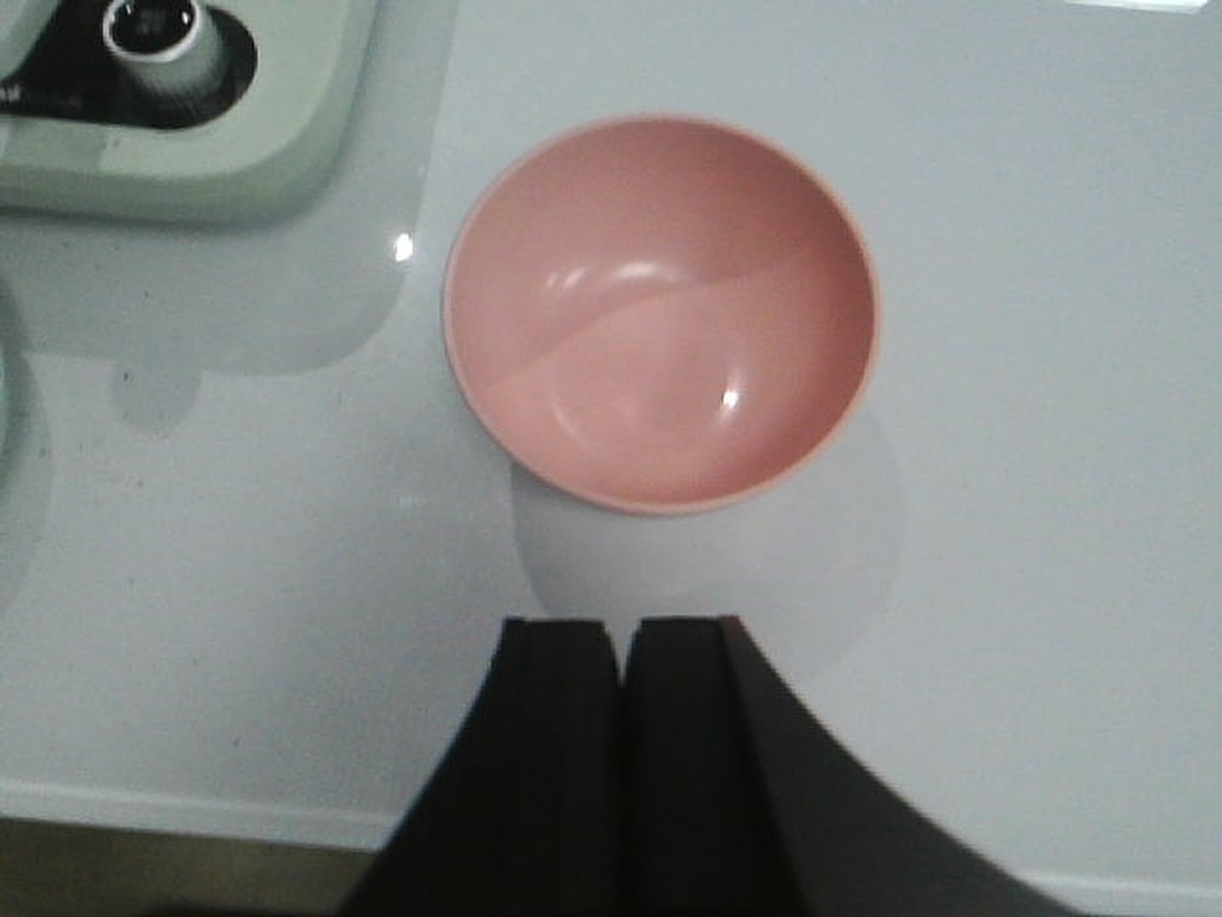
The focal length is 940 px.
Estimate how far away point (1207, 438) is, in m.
0.34
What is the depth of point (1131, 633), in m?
0.32
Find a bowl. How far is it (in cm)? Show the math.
Position in the image: (659, 306)
Endpoints: (443, 315), (877, 315)
Apparent size = 877 − 443 = 434 px
True size ≈ 14.0 cm
Distance = focal length × true size / apparent size = 940 × 14.0 / 434 = 30.3 cm
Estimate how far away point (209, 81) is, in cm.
30.8
